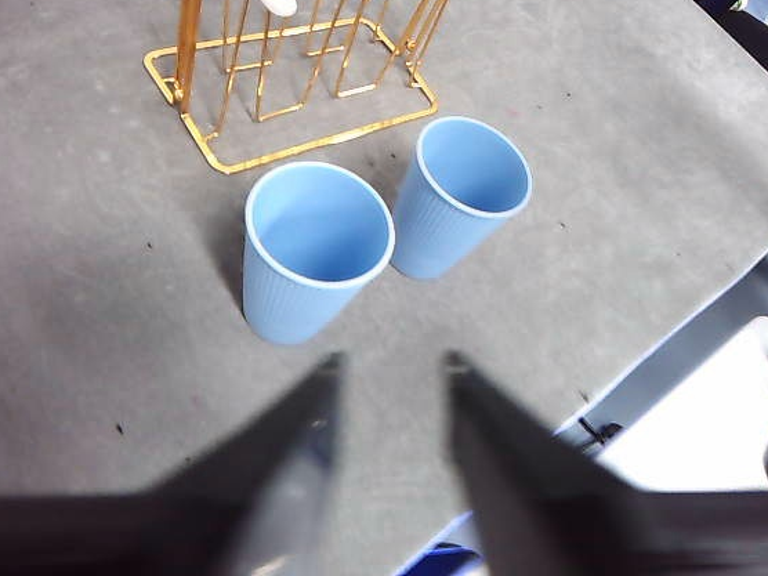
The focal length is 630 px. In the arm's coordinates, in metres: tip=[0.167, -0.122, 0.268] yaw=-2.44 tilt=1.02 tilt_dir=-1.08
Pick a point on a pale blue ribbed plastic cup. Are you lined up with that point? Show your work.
Pale blue ribbed plastic cup: at (468, 178)
Spot straight below the gripper: (241, 573)
Gap right in the picture ≈ 0.121 m
Gap up in the picture ≈ 0.251 m
Picture right, in the arm's axes = (cos(yaw), sin(yaw)) = (cos(-2.44), sin(-2.44)) = (-0.764, -0.645)
Picture up, in the arm's axes = (-sin(yaw), cos(yaw)) = (0.645, -0.764)
Move = gap right × picture right + gap up × picture up = 0.121 × (-0.764, -0.645) + 0.251 × (0.645, -0.764) = (0.069, -0.270) m
New position = tip + move = (0.167, -0.122) + (0.069, -0.270) = (0.236, -0.392) m
Length of the move = √(0.069² + (-0.270)²) = 0.279 m
Lined up (within 0.02 m)? 0.279 ≥ 0.02, so no
